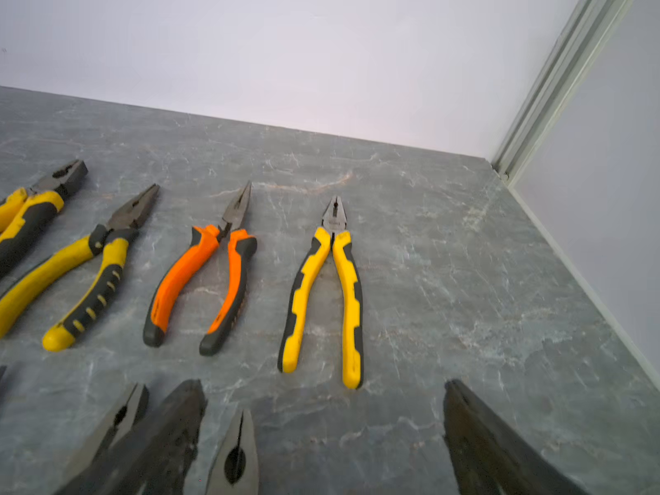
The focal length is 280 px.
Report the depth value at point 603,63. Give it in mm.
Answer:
Approximately 328 mm.
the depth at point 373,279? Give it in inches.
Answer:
Approximately 9.4 in.
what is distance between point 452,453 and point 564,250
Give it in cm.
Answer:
I'd say 32.5 cm.
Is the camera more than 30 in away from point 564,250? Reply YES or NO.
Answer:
NO
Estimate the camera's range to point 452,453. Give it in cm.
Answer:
Looks like 9.2 cm.
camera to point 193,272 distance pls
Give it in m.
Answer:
About 0.207 m.
